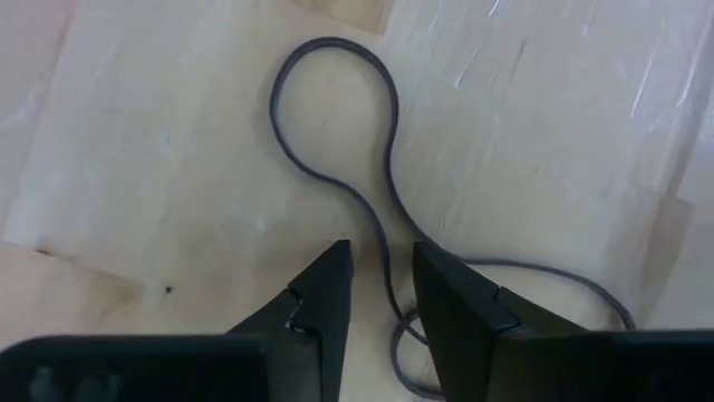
Query: Say the depth of the spot at (25, 207). Tell me briefly.
Result: That's 9.6 centimetres.
Query: Which of the spot at (61, 166) and the spot at (488, 350) is the camera farther from? Tell me briefly.
Result: Farther: the spot at (61, 166)
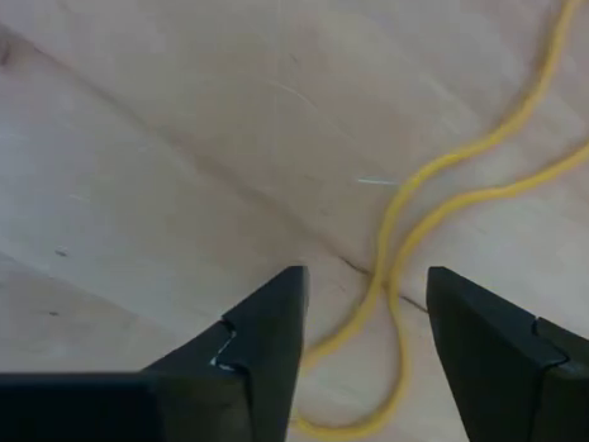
Query: Say the depth of the spot at (307, 114). Tell me briefly.
Result: That's 9.8 centimetres.
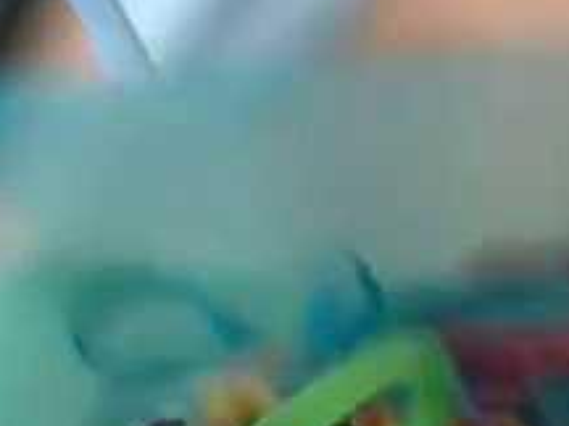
Query: Say the depth of the spot at (454, 422). Tell me briefly.
Result: That's 16.1 centimetres.
